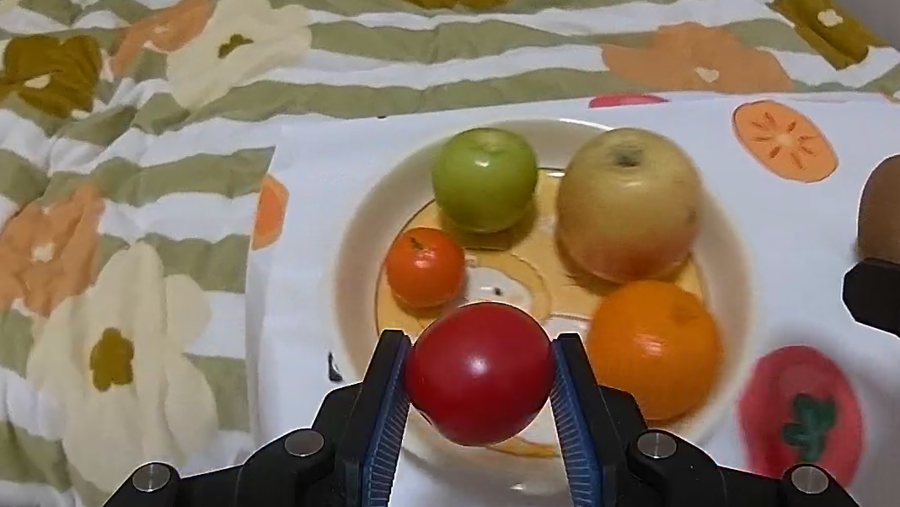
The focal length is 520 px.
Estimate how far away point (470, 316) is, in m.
0.108
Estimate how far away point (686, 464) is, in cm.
7.1
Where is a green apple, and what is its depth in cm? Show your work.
Position in the image: (484, 180)
Endpoints: (476, 127), (495, 235)
Span in the image = √((495 − 476)² + (235 − 127)²) = 110 px
Actual span ≈ 5.2 cm
Distance from the camera = focal length × actual span ÷ span in the image = 520 × 5.2 ÷ 110 = 24.6 cm
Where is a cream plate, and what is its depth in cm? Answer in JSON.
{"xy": [735, 281], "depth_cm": 22.3}
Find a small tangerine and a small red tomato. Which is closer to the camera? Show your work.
Small tangerine: pixel (425, 266), depth ≈ 22.3 cm
Small red tomato: pixel (482, 374), depth ≈ 10.0 cm
Compare the depths: 10.0 < 22.3
Closer to the camera: small red tomato
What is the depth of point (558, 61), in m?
0.670
